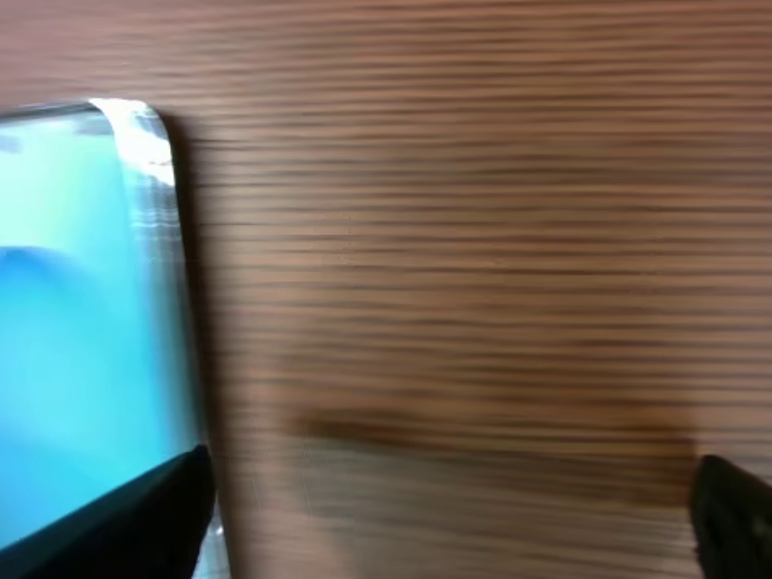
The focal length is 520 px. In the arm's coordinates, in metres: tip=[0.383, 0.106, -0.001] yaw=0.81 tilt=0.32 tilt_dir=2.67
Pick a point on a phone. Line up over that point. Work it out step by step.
Phone: at (73, 396)
Where the gripper would land: (456, 454)
Error right in the picture ≈ -0.080 m
Error up in the picture ≈ 0.010 m
Picture right, in the arm's axes = (cos(yaw), sin(yaw)) = (cos(0.81), sin(0.81)) = (0.689, 0.724)
Picture up, in the arm's axes = (-sin(yaw), cos(yaw)) = (-0.724, 0.689)
Move = error right × picture right + error up × picture up = -0.080 × (0.689, 0.724) + 0.010 × (-0.724, 0.689) = (-0.062, -0.051) m
Goal = tip + move = (0.383, 0.106) + (-0.062, -0.051) = (0.321, 0.055) m
Distance to move = √((-0.062)² + (-0.051)²) = 0.080 m
Lined up before moving (within 0.02 m)? 0.080 ≥ 0.02, so no
